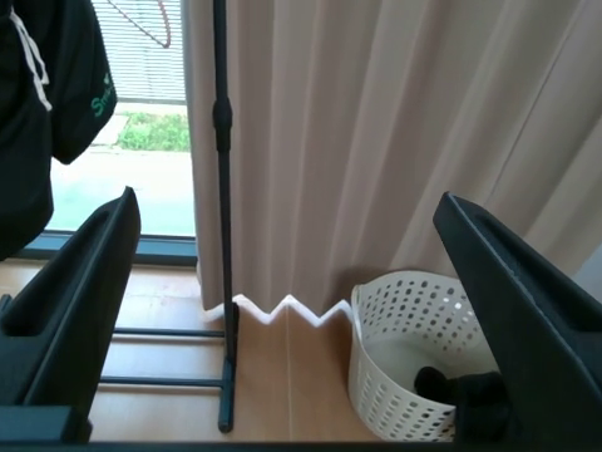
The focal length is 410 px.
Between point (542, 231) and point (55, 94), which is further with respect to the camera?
point (542, 231)

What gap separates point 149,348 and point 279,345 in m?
0.412

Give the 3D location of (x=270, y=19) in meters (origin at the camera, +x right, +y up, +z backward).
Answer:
(-0.057, 0.388, -0.758)

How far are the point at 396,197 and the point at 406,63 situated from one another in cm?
34.4

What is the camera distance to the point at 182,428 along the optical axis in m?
1.084

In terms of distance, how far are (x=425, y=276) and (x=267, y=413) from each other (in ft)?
1.950

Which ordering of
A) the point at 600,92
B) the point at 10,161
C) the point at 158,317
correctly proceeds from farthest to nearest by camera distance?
the point at 158,317 > the point at 600,92 > the point at 10,161

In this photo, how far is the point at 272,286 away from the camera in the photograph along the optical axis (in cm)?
127.6

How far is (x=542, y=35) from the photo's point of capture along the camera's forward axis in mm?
802

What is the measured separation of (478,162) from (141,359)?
42.80 inches

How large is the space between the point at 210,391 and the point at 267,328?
28.2 cm

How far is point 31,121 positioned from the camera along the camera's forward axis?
68.1 centimetres

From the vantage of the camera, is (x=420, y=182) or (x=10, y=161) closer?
(x=10, y=161)

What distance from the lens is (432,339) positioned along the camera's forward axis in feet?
4.270

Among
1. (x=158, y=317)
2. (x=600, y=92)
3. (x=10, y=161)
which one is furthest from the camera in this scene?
(x=158, y=317)

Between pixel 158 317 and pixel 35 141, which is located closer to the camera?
pixel 35 141

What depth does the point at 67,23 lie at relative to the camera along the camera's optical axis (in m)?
0.702

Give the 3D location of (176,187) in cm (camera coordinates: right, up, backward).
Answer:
(-44.7, 13.8, -142.5)

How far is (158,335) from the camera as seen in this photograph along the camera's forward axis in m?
1.273

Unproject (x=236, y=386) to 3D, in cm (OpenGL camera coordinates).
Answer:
(-19.2, -47.8, -119.6)

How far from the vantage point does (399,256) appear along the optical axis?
1158 millimetres

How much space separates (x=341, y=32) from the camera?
0.811m

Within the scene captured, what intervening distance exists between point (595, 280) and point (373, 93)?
2.966 feet
